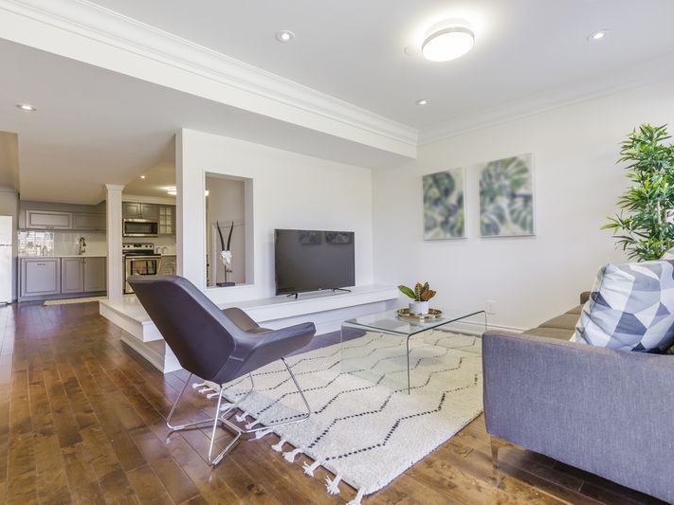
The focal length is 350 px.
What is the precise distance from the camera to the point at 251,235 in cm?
392

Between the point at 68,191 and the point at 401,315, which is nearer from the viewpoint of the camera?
the point at 401,315

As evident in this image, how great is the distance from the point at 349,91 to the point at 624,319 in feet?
9.46

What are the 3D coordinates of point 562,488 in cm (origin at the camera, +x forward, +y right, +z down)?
(145, 93, 98)

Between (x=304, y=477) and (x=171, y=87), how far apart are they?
2639 millimetres

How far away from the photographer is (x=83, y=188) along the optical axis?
626 centimetres

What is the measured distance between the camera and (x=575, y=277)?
11.2 ft

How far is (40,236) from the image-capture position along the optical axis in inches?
316

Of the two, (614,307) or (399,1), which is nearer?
(614,307)

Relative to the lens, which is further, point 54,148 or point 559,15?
point 54,148

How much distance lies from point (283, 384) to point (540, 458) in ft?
5.39

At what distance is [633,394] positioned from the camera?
1221mm

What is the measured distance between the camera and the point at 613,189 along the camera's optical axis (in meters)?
3.18

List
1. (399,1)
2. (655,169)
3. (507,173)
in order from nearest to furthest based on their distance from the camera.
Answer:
(399,1) → (655,169) → (507,173)

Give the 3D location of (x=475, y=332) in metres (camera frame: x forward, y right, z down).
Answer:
(4.06, 1.60, 0.93)

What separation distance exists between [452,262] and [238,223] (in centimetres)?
267

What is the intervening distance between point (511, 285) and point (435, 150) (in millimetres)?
1897

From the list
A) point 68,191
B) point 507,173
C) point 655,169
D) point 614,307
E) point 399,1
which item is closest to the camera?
point 614,307

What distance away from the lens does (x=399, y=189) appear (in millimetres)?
4871

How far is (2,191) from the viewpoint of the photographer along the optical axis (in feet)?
24.9

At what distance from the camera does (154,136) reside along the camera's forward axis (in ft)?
11.8

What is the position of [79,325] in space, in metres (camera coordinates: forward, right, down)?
(4.87, -3.64, 1.03)

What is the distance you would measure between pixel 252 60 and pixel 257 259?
1.99 meters
